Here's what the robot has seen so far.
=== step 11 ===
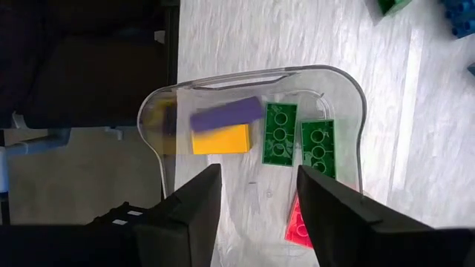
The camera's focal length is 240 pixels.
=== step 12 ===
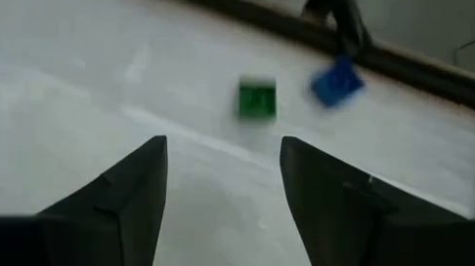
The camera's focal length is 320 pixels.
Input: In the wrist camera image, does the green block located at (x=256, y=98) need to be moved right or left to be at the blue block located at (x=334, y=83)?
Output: Right.
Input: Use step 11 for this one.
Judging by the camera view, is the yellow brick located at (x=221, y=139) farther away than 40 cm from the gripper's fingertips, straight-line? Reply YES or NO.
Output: NO.
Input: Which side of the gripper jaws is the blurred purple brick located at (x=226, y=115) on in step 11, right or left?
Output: Left.
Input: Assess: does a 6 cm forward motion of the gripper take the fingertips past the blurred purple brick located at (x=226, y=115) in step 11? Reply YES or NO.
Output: NO.
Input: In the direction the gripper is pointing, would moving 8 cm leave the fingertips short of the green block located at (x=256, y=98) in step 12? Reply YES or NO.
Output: YES.
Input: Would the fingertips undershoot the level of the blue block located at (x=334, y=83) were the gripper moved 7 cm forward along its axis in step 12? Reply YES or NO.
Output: YES.
